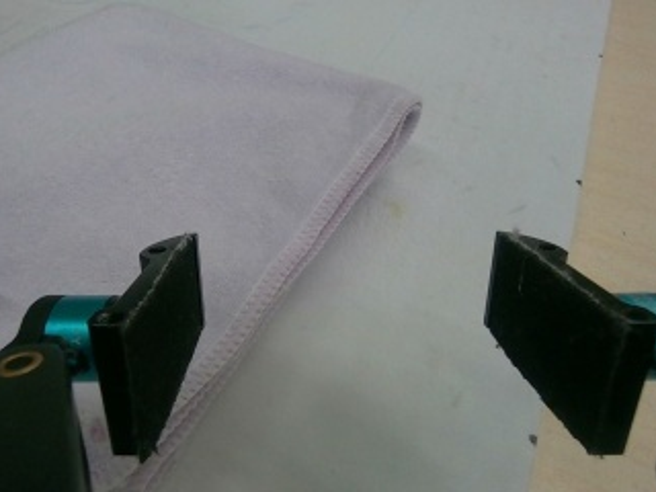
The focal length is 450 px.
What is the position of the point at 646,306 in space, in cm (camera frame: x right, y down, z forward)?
(5.4, 1.0, 7.9)

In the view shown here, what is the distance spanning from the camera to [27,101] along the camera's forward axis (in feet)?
0.749

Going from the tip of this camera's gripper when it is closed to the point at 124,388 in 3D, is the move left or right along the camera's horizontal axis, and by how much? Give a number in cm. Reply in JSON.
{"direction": "left", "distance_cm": 3.3}

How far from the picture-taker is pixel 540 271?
3.36 inches

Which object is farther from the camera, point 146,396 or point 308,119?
point 308,119

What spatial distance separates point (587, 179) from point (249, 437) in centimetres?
21.5

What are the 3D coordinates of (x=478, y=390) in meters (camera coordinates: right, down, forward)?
(0.049, 0.047, 0.149)

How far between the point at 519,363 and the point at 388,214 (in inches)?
4.30

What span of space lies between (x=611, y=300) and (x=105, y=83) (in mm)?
260

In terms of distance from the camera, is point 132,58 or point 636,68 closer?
point 132,58

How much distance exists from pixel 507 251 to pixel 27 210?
0.189 meters

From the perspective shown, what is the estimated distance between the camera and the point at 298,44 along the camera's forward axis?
280 mm

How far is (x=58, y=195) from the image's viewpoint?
18.9 cm

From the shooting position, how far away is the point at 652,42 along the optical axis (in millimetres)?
340

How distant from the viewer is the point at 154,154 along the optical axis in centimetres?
20.9

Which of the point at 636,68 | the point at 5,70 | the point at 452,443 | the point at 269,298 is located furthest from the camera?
the point at 636,68

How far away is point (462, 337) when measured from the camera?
0.161 meters

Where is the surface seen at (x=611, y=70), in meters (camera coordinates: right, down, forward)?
(0.191, -0.119, 0.312)

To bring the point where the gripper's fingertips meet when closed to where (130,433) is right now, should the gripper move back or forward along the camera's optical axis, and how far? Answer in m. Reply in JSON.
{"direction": "back", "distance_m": 0.044}

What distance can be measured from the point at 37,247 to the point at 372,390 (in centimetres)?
14.1

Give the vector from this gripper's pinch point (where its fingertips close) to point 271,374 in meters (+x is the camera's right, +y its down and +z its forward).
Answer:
(-0.020, 0.036, 0.035)

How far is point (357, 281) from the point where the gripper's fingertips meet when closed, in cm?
6.1

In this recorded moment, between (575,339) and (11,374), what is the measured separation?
0.284 ft

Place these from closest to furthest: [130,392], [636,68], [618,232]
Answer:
[130,392] → [618,232] → [636,68]

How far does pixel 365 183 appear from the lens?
0.201 m

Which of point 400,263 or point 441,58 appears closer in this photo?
point 400,263

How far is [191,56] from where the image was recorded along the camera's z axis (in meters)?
0.259
